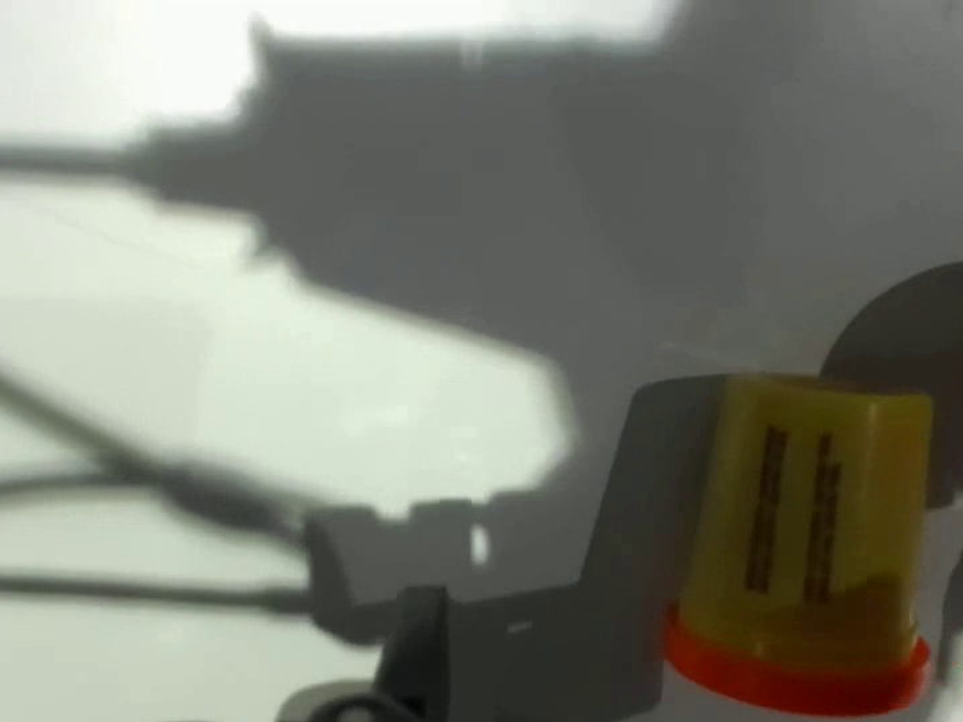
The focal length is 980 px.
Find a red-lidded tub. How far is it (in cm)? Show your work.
Pixel: (804, 519)
Edge pixels: (786, 710), (836, 386)
Apparent span = √((836 − 786)² + (710 − 386)²) = 328 px
Real span ≈ 5.8 cm
Depth = focal length × real span ÷ apparent span = 980 × 5.8 ÷ 328 = 17.3 cm
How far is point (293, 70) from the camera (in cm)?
17.6
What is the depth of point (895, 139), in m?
0.188
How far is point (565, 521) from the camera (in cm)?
21.0
